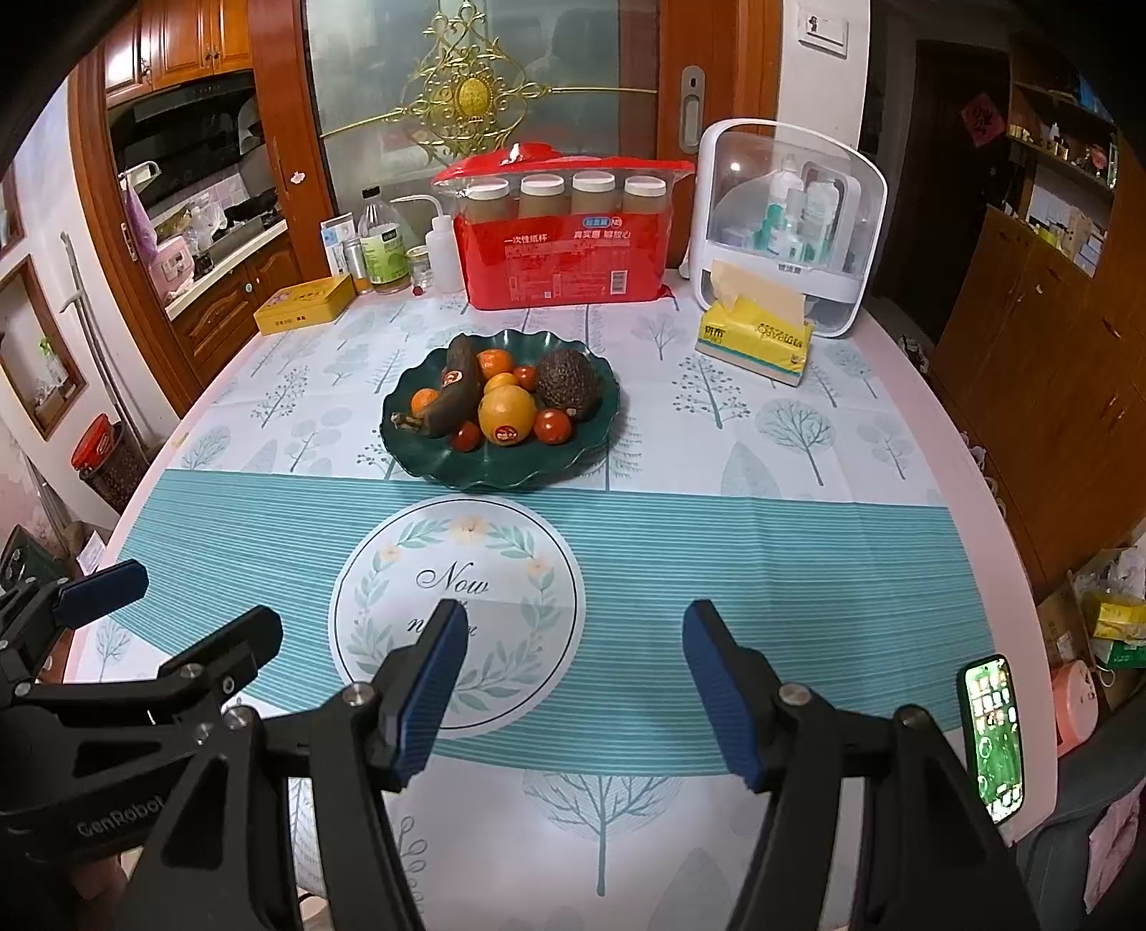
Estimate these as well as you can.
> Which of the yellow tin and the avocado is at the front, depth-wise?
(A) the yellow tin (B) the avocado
(B)
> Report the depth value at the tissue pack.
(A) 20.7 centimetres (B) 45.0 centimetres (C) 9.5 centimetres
(B)
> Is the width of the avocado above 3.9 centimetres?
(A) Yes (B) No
(A)
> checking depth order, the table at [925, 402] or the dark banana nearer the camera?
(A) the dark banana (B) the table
(A)
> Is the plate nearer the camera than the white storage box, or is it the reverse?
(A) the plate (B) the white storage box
(A)
